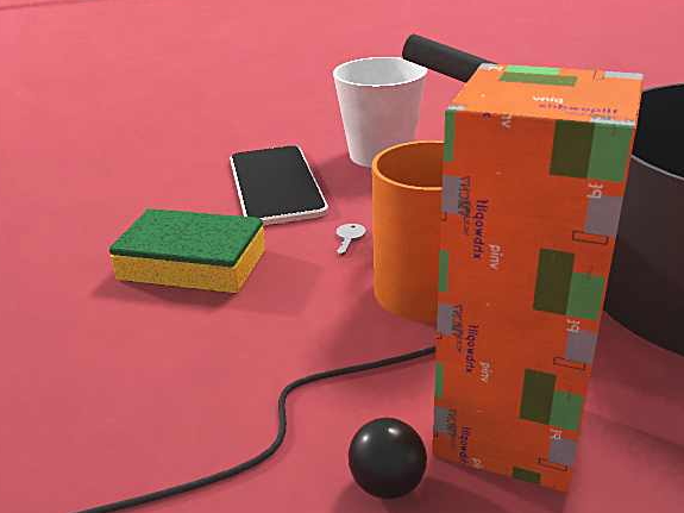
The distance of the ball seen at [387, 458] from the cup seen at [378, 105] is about 397 millimeters.
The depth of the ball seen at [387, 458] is 343 millimeters.
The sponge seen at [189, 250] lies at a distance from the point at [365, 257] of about 138 millimeters.
